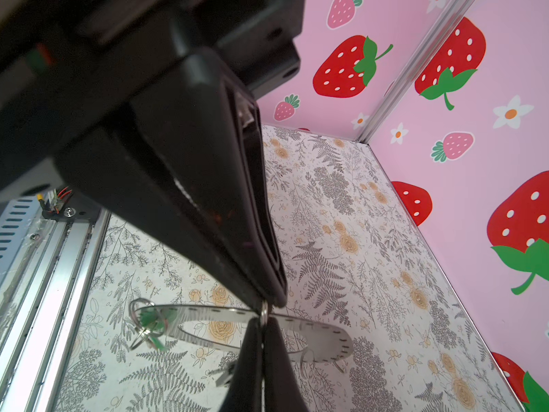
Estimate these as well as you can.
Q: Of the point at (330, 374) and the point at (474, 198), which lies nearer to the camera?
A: The point at (330, 374)
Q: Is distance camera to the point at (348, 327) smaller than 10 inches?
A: Nope
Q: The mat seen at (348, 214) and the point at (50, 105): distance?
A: 23 inches
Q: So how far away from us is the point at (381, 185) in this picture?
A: 28 inches
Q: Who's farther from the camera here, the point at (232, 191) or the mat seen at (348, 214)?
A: The mat seen at (348, 214)
